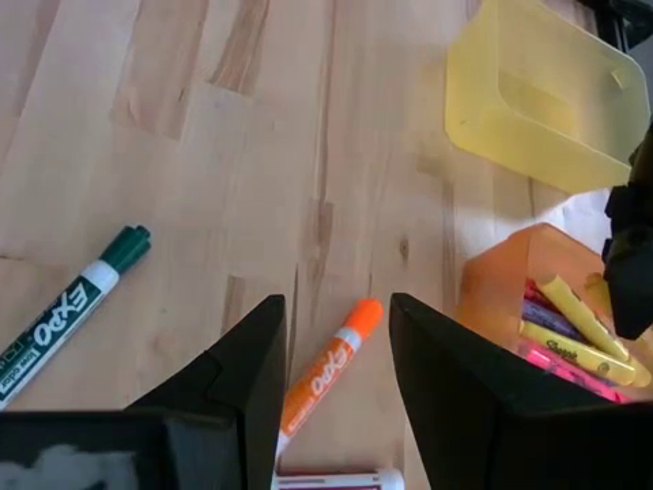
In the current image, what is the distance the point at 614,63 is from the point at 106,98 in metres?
0.446

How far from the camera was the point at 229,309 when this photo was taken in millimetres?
262

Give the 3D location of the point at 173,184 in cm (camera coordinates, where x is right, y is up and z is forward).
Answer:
(-9.4, 3.7, 26.6)

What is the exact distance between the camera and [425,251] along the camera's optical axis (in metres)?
0.341

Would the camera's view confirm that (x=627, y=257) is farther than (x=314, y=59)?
No

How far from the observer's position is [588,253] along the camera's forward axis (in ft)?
1.055

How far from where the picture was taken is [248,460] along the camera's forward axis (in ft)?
0.216

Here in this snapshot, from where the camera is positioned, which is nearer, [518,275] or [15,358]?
[15,358]

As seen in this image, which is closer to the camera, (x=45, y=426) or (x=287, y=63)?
(x=45, y=426)

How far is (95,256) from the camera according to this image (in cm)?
23.6

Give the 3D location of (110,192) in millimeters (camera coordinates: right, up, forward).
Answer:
(-125, 30, 248)

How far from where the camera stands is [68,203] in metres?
0.236

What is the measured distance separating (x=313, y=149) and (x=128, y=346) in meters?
0.180

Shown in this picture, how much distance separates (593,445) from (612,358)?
362 mm

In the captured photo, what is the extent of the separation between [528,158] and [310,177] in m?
0.200

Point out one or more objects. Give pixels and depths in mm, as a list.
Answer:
- orange marker (331, 365): 277 mm

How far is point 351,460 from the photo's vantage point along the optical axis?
0.894 feet

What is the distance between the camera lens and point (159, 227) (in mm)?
256
